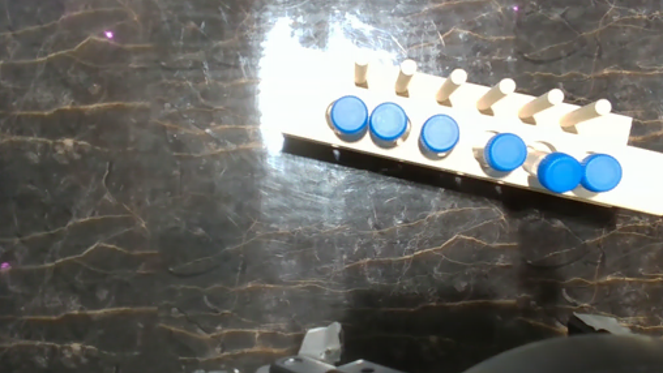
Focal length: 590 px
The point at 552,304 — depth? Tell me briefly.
Maybe 419 millimeters.
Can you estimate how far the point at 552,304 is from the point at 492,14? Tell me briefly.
Close to 211 millimeters.
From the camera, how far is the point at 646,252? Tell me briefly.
The point at 646,252 sits about 416 millimeters away.
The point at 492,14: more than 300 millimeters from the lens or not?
yes
